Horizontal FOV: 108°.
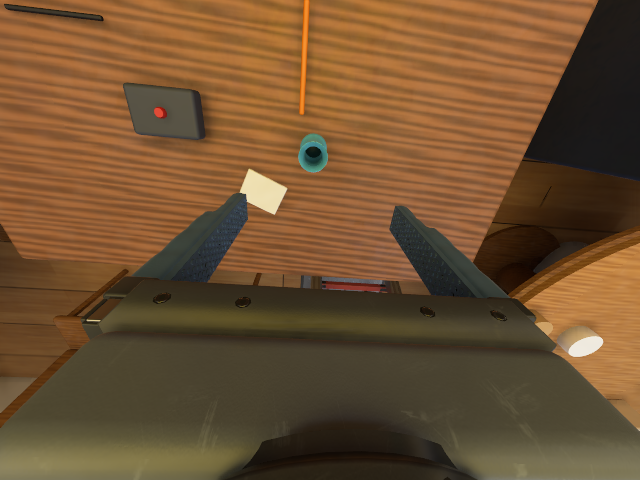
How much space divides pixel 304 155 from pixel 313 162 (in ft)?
0.074

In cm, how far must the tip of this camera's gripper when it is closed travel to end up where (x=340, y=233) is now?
42.8

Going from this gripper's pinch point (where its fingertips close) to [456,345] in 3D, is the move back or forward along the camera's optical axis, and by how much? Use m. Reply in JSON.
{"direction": "back", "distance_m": 0.140}

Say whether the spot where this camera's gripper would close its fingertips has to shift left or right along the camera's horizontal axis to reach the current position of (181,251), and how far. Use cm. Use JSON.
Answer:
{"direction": "left", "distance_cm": 6.7}

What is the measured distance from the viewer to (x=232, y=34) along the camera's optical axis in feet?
1.411

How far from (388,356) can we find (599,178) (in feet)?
7.075

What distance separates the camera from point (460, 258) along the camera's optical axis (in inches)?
5.09

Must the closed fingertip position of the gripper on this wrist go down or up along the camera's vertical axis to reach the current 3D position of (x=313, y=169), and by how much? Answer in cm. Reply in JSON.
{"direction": "up", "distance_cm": 10.4}

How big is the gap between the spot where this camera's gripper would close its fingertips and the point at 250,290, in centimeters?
13.9

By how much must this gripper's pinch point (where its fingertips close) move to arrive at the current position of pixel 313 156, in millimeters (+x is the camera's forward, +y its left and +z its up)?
(325, 16, 167)

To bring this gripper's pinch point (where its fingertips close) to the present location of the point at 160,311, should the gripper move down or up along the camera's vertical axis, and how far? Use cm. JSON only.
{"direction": "down", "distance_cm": 4.5}

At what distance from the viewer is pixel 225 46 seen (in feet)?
1.437

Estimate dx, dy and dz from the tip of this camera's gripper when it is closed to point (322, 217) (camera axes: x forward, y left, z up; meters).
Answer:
(0.401, -0.006, 0.034)

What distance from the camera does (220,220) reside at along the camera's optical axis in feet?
0.481

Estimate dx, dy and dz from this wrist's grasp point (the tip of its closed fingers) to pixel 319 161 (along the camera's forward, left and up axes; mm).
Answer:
(238, 2, 126)

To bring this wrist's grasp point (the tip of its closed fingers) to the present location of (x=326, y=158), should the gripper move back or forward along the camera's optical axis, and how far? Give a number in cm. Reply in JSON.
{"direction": "forward", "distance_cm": 20.4}

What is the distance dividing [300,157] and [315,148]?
13.1 centimetres

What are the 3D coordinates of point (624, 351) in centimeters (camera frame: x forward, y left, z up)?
(99.3, -130.3, -47.7)

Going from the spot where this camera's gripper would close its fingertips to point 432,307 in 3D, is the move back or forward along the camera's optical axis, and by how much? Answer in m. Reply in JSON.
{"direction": "back", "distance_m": 0.130}

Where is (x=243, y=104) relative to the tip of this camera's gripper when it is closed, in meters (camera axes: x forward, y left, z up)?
(0.276, 0.160, 0.257)
